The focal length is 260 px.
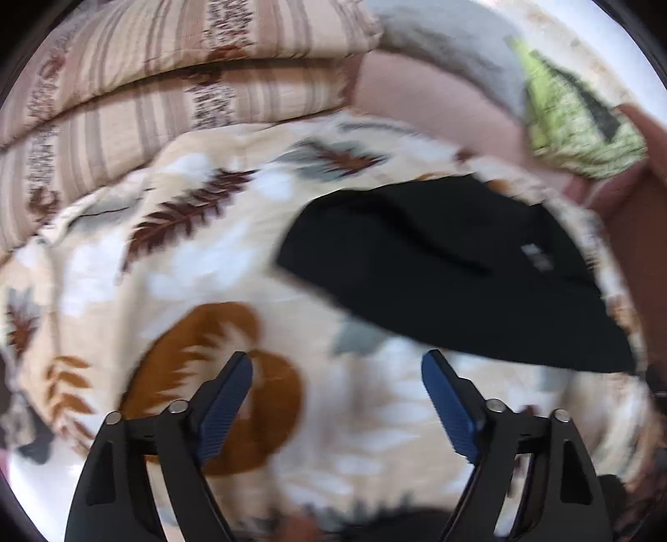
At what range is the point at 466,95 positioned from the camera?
0.382 meters

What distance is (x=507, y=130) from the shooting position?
0.409 meters

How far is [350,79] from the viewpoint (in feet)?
1.434

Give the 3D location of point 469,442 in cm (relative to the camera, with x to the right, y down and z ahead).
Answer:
(4.0, 4.7, 5.9)

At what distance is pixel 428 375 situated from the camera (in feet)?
0.312

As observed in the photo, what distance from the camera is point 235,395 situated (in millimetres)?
88

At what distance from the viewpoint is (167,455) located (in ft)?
0.145

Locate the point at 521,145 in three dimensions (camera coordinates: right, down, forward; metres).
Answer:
(0.436, -0.329, 0.421)

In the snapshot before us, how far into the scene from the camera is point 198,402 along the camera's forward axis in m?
0.067

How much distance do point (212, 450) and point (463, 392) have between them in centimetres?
8.3

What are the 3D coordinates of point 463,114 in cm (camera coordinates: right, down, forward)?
(27.4, -37.1, 41.5)

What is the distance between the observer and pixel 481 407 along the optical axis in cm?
6.5

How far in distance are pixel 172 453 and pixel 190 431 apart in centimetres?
1.2

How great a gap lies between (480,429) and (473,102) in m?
0.602

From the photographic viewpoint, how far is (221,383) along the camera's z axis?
0.262 ft
